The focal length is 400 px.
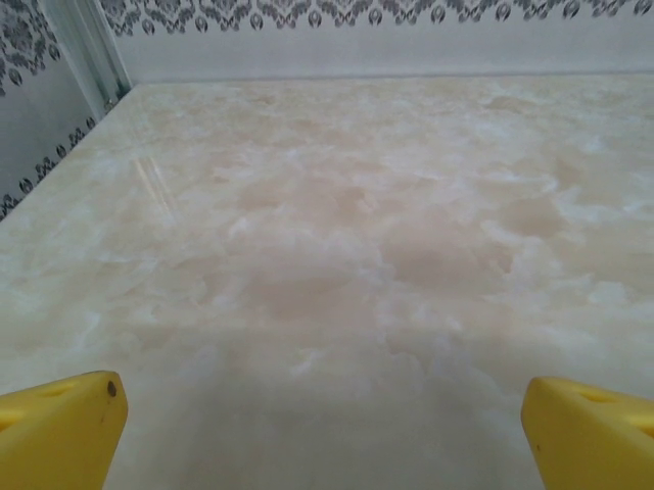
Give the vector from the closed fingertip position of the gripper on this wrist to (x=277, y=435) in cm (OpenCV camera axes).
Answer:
(-1.8, 4.2, 6.8)

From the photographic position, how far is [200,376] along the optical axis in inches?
7.21

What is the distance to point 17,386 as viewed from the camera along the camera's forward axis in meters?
0.186

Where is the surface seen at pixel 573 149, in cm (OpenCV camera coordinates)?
(18.1, -7.1, 28.4)

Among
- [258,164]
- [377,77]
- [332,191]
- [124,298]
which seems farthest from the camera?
[377,77]

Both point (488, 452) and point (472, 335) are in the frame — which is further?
point (472, 335)

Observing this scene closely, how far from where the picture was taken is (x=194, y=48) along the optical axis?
1.416ft

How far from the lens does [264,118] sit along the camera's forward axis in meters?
0.348

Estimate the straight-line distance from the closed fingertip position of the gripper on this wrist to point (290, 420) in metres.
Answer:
0.082

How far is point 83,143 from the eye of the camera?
13.56 inches

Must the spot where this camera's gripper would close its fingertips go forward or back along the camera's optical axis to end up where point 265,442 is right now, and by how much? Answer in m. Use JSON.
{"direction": "forward", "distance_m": 0.067}

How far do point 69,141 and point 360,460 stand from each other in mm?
438

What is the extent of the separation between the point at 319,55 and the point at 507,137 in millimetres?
220

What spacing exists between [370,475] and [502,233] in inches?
5.98

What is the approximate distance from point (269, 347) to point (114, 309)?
0.090 m

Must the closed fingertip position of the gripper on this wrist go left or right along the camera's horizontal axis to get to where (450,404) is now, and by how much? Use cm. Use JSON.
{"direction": "right", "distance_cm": 5.3}

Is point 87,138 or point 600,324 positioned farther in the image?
point 87,138

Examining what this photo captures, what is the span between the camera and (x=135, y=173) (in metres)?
0.305

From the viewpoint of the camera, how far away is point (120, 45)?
43.9cm

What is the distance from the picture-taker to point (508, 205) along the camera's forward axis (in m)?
0.248

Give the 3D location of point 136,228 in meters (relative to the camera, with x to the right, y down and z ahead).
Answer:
(-0.119, -0.013, 0.259)

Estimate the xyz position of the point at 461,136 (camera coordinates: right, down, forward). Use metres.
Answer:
(0.108, -0.086, 0.306)

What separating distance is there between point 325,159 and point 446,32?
21.0 cm

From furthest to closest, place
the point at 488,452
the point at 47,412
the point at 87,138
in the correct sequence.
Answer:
the point at 87,138 → the point at 488,452 → the point at 47,412

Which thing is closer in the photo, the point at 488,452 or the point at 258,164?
the point at 488,452

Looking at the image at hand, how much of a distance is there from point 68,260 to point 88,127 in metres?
0.274

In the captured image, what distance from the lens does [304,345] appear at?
19.0cm
